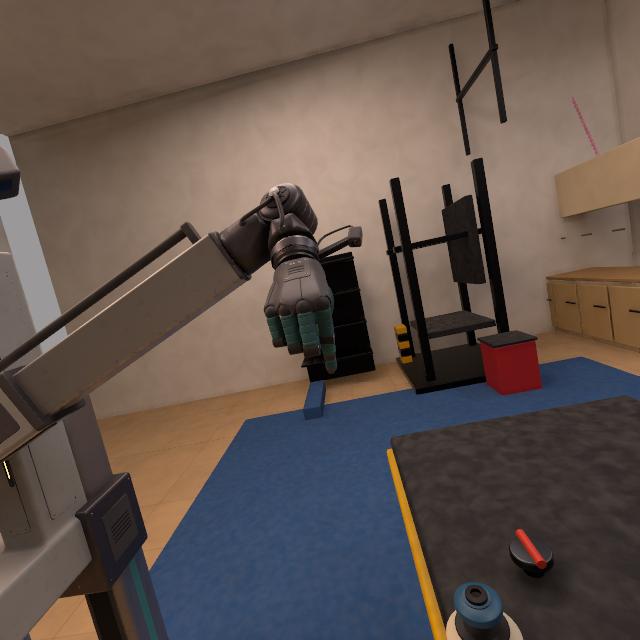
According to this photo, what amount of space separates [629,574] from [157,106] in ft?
19.590

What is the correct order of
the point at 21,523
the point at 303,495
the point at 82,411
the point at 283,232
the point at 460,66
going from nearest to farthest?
1. the point at 283,232
2. the point at 21,523
3. the point at 82,411
4. the point at 303,495
5. the point at 460,66

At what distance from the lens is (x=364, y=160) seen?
4.804 metres

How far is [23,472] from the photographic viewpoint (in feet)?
2.027

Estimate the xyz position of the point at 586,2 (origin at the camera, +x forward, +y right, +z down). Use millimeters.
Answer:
(4433, 3215, -3831)

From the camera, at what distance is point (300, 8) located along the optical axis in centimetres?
381.9

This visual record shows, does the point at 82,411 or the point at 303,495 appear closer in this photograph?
the point at 82,411

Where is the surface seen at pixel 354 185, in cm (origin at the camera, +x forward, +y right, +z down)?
(485.1, 45.6, -177.6)

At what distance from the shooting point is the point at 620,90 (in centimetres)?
446.3

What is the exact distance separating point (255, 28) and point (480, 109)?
9.360ft

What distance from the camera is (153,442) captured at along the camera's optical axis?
400.0 centimetres

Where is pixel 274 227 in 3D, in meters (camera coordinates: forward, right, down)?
(0.479, -0.059, -0.121)

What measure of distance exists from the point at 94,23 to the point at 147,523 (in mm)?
4367

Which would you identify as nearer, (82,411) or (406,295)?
(82,411)

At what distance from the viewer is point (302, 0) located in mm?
3716

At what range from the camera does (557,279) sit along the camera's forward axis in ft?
15.170

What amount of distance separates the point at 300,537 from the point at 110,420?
4.372m

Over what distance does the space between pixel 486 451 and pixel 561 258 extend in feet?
15.680

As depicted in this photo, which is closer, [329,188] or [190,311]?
[190,311]

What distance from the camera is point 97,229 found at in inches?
201.27

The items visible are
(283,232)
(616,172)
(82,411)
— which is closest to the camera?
(283,232)

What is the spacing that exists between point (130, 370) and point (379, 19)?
5560 millimetres

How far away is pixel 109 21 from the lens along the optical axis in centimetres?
345.8
